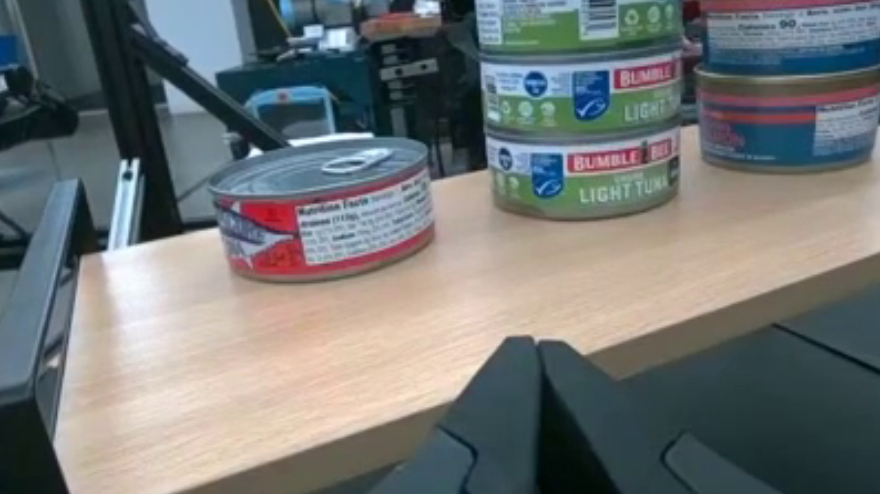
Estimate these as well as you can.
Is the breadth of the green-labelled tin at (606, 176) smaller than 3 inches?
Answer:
yes
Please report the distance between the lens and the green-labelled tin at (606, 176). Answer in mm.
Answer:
280 millimetres
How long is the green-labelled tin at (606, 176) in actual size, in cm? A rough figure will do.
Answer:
8 centimetres
